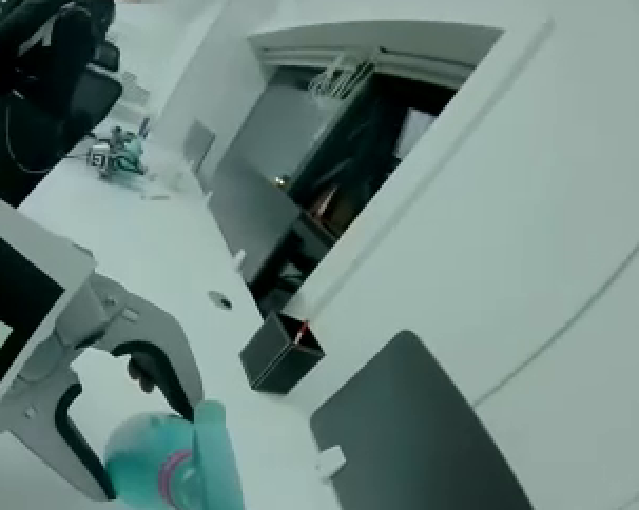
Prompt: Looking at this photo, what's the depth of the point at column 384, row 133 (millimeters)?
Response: Around 1553 mm.

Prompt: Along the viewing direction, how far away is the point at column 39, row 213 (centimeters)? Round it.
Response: The camera is 50 cm from the point at column 39, row 213.

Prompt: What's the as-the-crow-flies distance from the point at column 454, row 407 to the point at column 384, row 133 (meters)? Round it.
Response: The distance is about 1.41 m.

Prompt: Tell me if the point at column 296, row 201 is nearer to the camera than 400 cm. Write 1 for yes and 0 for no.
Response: 1

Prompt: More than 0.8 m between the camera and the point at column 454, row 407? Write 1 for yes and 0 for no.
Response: 0

